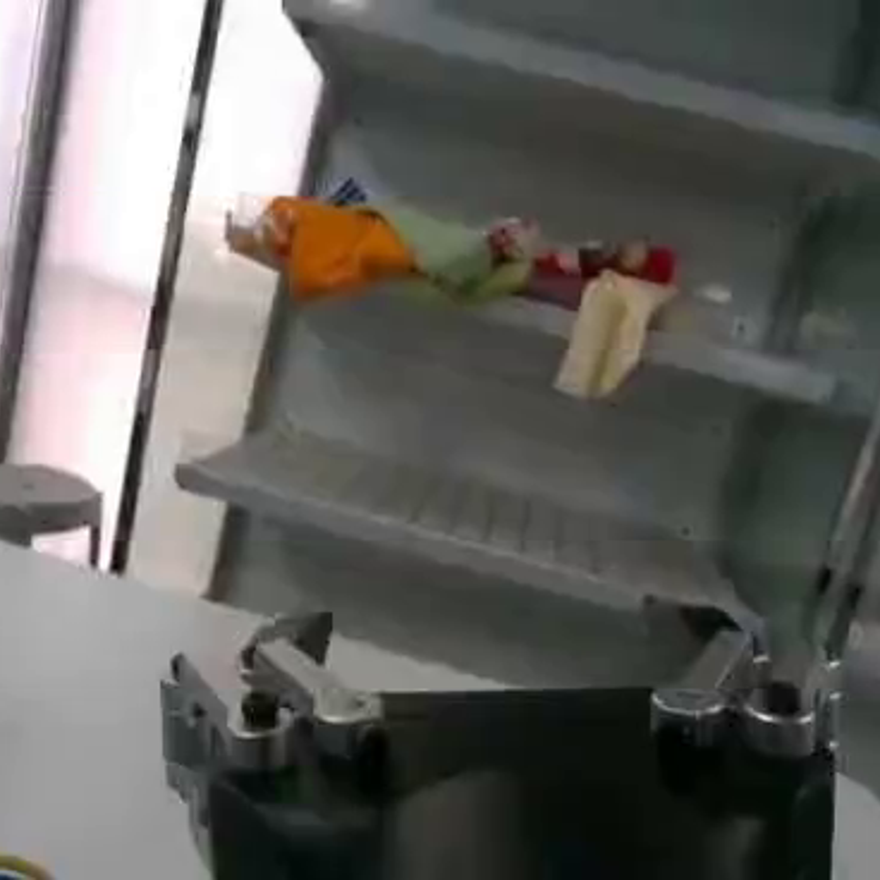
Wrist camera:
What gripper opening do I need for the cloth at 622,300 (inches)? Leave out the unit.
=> 3.8
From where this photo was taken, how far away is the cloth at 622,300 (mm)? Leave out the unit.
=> 1096
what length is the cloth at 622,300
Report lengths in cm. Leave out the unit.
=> 17.5
